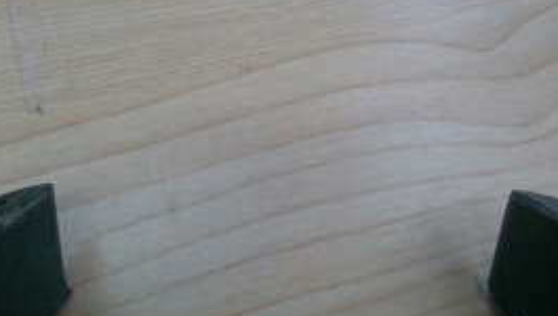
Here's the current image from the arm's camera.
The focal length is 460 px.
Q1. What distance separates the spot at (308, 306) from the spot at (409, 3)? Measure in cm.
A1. 9.6 cm.

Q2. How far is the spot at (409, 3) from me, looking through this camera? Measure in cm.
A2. 14.3 cm.

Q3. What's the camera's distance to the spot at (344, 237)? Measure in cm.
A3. 10.6 cm.

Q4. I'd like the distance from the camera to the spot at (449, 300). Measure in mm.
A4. 101 mm.

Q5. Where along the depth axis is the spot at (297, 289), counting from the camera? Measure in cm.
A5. 9.8 cm.

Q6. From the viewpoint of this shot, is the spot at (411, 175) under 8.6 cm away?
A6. Nope.

